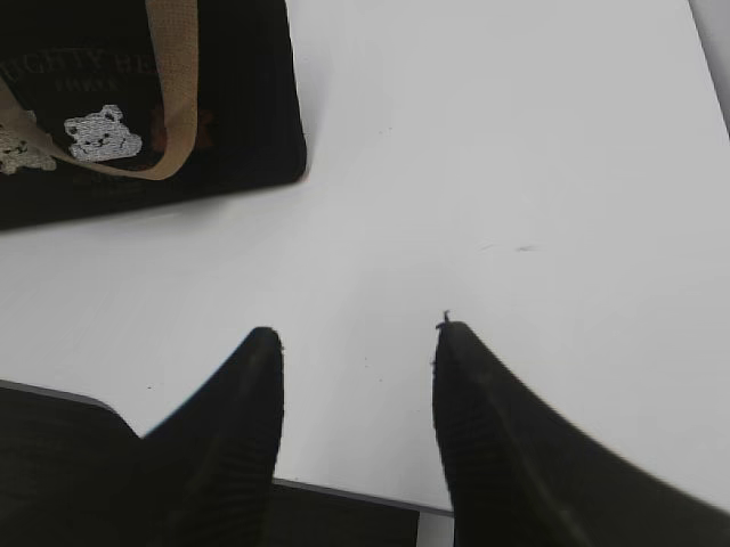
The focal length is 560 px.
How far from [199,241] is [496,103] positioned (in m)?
0.264

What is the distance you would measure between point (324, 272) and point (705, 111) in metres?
0.359

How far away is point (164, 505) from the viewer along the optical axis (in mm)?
61

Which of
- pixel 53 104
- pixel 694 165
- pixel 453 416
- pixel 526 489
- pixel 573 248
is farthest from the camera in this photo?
pixel 694 165

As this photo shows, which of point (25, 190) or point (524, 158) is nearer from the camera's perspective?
point (25, 190)

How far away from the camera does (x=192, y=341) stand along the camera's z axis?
0.338 m

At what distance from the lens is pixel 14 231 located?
0.369m

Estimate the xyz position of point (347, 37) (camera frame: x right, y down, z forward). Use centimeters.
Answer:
(-1.8, -19.0, 49.5)

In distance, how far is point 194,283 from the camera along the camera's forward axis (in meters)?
0.359

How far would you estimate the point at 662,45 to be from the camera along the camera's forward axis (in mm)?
521

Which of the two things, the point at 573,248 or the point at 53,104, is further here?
the point at 573,248

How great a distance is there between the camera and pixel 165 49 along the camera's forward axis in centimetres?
28.0

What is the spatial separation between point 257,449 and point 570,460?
0.049 metres

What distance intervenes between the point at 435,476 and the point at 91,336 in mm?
216

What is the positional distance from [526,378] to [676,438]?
3.55 inches

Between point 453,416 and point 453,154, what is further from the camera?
point 453,154

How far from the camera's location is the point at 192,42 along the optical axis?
0.278 m

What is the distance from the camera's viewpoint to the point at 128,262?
1.192 feet

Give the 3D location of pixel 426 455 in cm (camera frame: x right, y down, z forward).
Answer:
(3.3, 11.3, 31.2)

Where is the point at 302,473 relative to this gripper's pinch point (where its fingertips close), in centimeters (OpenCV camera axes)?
(-3.4, 9.4, 18.2)

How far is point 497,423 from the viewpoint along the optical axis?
8.1cm

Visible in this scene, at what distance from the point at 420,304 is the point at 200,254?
14.8 cm

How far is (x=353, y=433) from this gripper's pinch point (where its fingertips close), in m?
0.209

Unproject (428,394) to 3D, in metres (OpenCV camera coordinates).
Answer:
(0.036, 0.084, 0.330)

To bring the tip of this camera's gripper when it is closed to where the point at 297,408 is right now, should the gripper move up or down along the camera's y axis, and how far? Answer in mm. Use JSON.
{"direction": "down", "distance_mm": 64}

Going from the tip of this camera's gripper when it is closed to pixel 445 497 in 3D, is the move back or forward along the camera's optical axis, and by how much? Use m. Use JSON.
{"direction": "forward", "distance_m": 0.180}

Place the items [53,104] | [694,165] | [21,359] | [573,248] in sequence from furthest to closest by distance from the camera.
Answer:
1. [694,165]
2. [573,248]
3. [21,359]
4. [53,104]
